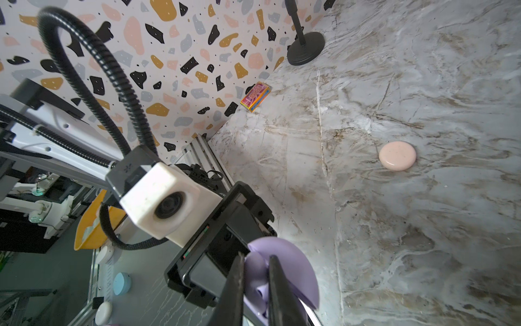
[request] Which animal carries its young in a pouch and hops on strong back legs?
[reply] A kangaroo
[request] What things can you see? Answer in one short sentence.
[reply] I can see a lavender rounded object, a pale peach disc, a small colourful box, a black stand and part of a robot arm with a black cable.
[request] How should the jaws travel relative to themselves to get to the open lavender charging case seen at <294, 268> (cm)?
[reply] Using the gripper's own axes, the move from the fingertips to the open lavender charging case seen at <294, 268> is 2.2 centimetres to the right, 0.6 centimetres down and 0.2 centimetres forward.
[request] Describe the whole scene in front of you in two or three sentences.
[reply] A grey and white marbled surface holds a few small items, including a pale peach disc, a small colourful box and a black round-based stand. Beside it is an area with a terrazzo pattern of pink, orange and black chips on white. Part of a robot arm with a thick black ribbed cable reaches in from the left, and a rounded lavender object is at the gripper's fingers.
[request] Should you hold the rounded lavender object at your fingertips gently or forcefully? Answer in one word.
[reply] Gently
